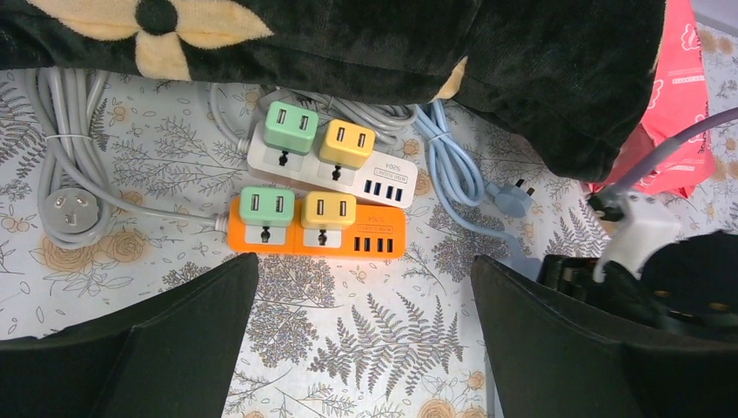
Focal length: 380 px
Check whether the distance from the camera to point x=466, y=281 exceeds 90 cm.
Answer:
no
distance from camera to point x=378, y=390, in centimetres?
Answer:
35.4
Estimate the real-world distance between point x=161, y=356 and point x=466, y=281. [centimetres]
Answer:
35.0
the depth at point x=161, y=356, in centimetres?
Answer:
8.1
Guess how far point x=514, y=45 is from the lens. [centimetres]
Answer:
28.6
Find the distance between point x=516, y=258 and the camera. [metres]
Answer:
0.417
